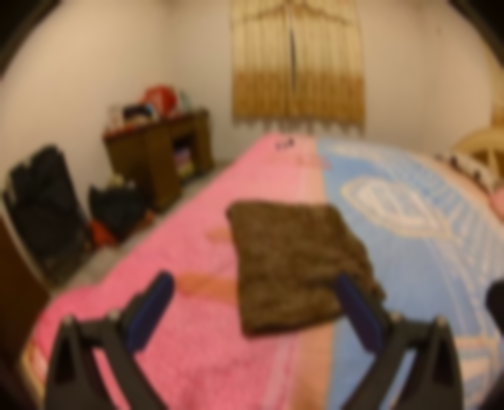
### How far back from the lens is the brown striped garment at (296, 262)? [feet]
Somewhere near 0.9 ft.

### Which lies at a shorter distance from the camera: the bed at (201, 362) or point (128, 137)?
the bed at (201, 362)

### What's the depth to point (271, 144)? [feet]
3.3 ft from the camera.

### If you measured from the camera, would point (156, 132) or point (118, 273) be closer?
Point (118, 273) is in front.

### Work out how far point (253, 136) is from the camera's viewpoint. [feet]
That's 7.1 ft.

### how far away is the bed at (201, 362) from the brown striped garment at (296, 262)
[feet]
It's about 0.6 ft.

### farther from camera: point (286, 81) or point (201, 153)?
Point (201, 153) is deeper.

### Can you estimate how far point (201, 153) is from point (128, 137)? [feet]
It comes to 3.2 ft.

